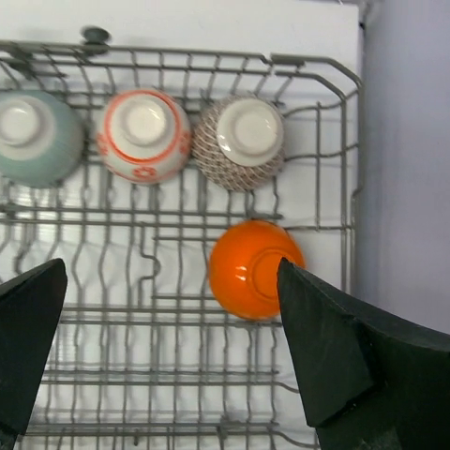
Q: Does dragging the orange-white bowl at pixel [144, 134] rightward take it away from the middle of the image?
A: no
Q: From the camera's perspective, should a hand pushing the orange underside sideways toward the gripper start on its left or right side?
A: right
